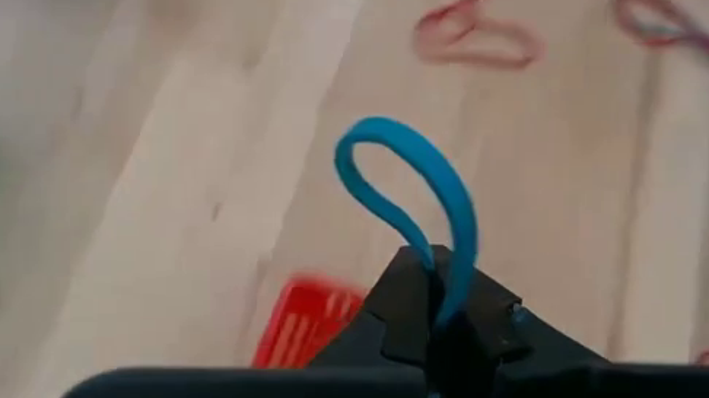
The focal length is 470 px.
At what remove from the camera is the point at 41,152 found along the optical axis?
0.854ft

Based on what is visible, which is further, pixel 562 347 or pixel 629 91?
pixel 629 91

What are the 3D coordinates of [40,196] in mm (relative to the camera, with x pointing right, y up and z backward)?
(-165, 2, -254)

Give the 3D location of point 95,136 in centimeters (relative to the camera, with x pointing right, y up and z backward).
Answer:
(-14.1, 3.4, -26.4)

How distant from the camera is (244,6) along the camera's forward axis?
0.949 feet

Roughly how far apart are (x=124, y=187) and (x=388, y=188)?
142 millimetres

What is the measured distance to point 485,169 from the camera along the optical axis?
10.59 inches

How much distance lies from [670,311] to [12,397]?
0.34m

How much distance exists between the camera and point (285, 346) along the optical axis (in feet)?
0.64

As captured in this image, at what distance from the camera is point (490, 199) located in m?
0.27

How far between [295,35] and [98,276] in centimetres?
17.2

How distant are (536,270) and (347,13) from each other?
0.19 metres

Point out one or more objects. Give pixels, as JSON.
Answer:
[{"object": "red basket", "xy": [308, 327]}, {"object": "blue rubber band", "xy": [403, 181]}]

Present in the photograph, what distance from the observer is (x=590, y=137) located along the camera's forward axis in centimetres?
27.7

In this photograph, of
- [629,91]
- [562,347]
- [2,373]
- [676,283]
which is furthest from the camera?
[629,91]

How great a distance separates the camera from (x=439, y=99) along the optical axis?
27.9cm

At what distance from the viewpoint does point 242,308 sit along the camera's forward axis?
244mm

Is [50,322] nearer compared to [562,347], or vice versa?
[562,347]
